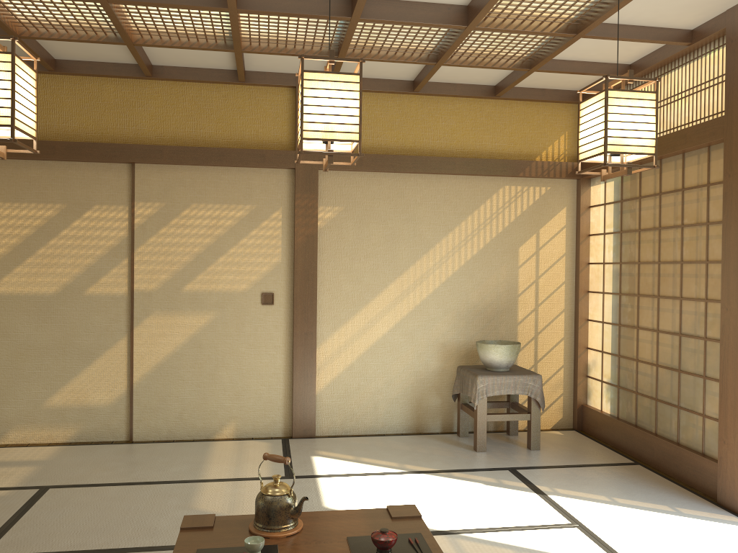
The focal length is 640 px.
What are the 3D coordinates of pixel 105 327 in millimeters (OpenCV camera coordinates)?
(-2106, 412, 5111)

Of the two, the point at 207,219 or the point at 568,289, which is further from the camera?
the point at 568,289

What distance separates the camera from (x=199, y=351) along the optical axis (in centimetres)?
521

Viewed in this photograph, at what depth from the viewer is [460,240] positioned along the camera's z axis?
5540mm

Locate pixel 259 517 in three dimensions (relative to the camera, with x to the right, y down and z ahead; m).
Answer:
(-0.44, 0.96, 2.55)

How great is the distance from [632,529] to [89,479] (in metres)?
3.33

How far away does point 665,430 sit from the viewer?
4.55m

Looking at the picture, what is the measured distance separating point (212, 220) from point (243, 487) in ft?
7.16

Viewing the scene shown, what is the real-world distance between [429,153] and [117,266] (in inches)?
108

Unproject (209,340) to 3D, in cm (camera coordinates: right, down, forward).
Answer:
(-130, 53, 522)

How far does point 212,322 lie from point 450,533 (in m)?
2.69

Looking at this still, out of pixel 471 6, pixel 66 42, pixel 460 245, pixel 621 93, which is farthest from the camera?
pixel 460 245

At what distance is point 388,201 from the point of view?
543 cm

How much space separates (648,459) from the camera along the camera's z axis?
4.67 metres

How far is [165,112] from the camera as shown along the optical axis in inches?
202

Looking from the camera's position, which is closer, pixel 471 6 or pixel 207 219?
pixel 471 6

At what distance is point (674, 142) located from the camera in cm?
435

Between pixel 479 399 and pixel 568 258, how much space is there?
1.66 m

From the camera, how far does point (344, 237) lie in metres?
5.38

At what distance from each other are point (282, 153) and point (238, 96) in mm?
584

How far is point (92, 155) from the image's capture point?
4985mm

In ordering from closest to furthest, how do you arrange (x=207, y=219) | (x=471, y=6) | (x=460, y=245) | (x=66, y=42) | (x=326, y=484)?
(x=471, y=6) < (x=326, y=484) < (x=66, y=42) < (x=207, y=219) < (x=460, y=245)
